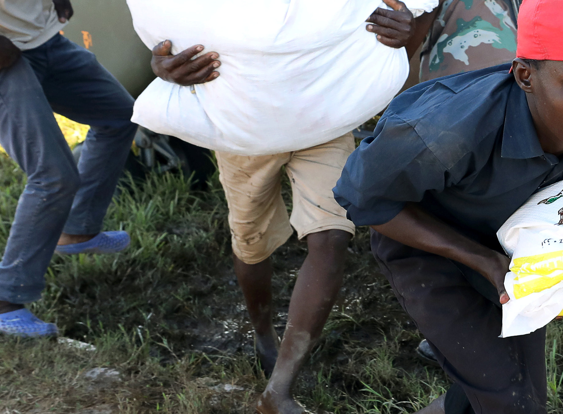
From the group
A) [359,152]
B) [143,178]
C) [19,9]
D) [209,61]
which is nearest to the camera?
[359,152]

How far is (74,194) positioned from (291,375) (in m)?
1.35

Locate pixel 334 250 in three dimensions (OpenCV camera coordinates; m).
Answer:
(0.17, 0.14, 2.86)

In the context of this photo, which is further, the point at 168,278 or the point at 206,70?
the point at 168,278

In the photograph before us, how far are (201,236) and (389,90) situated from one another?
1970 millimetres

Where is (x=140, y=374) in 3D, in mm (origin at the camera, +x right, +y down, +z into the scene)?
(-519, 615, 3334)

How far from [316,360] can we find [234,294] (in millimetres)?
738

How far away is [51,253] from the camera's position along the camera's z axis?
3.73 meters

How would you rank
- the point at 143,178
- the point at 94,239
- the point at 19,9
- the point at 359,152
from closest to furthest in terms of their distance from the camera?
the point at 359,152
the point at 19,9
the point at 94,239
the point at 143,178

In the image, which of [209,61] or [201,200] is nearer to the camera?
[209,61]

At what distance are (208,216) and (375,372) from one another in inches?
66.1

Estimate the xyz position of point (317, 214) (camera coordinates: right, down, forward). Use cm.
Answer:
(12, 2, 286)

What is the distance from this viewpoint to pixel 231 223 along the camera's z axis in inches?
124

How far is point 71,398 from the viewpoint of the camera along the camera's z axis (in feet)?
10.4

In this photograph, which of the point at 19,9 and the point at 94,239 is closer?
the point at 19,9

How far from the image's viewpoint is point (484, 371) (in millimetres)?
2078

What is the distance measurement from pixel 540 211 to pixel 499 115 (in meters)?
0.22

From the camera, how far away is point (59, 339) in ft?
12.0

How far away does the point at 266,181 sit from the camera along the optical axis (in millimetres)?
2970

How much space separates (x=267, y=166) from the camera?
9.56 feet

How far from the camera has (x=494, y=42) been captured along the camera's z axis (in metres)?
2.91

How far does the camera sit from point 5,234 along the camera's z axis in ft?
15.2

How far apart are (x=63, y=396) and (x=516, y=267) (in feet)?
6.31
